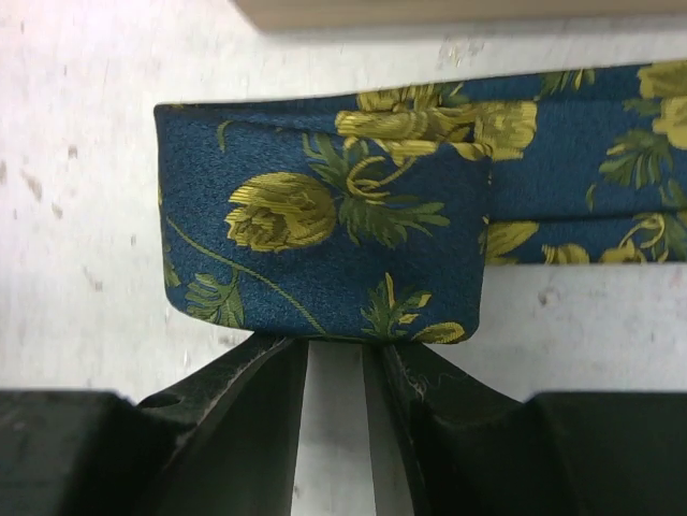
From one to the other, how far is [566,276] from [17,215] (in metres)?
0.196

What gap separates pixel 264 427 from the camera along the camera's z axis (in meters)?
0.078

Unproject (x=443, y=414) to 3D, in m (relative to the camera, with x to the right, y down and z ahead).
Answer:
(0.014, 0.022, 0.066)

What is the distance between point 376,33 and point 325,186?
0.079m

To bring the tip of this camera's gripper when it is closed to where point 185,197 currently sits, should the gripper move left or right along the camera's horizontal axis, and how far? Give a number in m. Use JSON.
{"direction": "left", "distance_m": 0.033}

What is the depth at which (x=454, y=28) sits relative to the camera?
0.145 meters

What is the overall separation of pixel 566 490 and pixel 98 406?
1.26 inches

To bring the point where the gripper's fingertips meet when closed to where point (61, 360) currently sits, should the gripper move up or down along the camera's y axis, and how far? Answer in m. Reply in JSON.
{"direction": "down", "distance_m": 0.020}

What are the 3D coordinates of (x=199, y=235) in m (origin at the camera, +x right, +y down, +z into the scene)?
(-0.033, -0.005, 0.106)

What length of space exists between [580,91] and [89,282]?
0.578 ft

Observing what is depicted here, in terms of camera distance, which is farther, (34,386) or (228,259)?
(34,386)

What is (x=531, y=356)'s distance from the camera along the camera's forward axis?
14.4cm

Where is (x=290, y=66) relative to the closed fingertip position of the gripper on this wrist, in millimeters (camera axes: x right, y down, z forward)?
(-15, -82, 6)

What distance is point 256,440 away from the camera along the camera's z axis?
0.070 m

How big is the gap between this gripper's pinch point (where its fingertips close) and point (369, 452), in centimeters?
4.8

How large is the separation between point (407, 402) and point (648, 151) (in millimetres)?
108

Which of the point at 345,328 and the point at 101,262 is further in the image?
the point at 101,262

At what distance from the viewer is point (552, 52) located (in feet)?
0.461

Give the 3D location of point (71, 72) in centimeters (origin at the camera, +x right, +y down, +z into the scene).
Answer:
(-10.0, -6.8, 16.9)

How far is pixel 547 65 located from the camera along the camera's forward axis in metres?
0.141

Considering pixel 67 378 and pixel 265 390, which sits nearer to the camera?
pixel 265 390

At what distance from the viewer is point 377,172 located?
96 millimetres

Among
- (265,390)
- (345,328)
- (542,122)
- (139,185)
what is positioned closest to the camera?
(265,390)

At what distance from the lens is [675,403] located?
0.109 ft

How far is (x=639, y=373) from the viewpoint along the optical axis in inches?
5.44

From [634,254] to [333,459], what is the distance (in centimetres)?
11.4

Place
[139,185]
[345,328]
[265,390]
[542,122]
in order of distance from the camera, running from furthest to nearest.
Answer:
[139,185]
[542,122]
[345,328]
[265,390]
